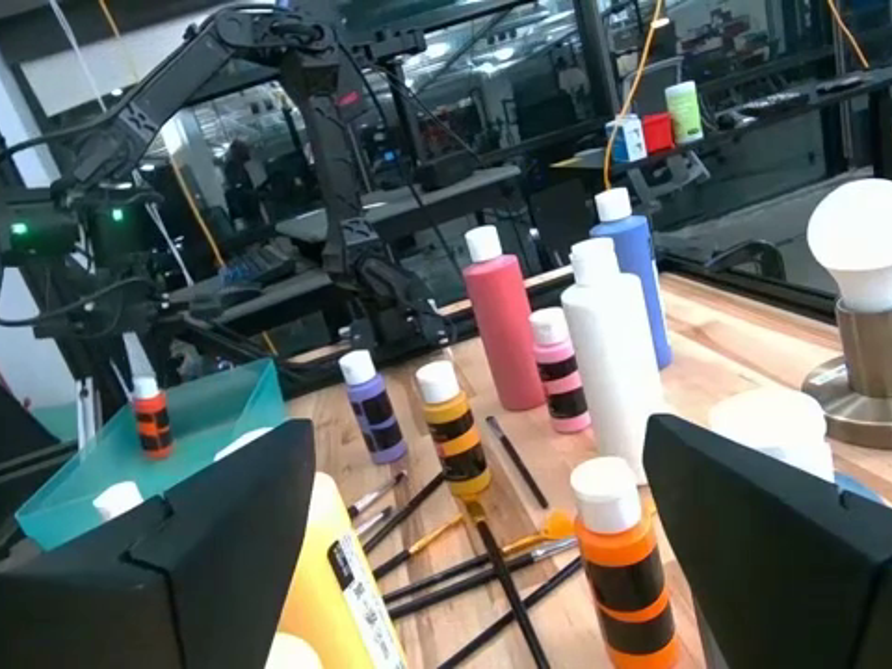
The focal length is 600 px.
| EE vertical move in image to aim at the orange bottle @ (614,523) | Down. |
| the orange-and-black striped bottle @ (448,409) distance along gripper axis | 27.7 centimetres. |
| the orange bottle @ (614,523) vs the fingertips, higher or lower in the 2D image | Lower. |
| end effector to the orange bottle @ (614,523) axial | 10.9 centimetres. |
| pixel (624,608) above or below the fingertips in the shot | Below. |
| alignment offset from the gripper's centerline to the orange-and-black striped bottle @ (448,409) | Left: 0.2 centimetres, then down: 13.9 centimetres. |
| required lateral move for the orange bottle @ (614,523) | Right. |
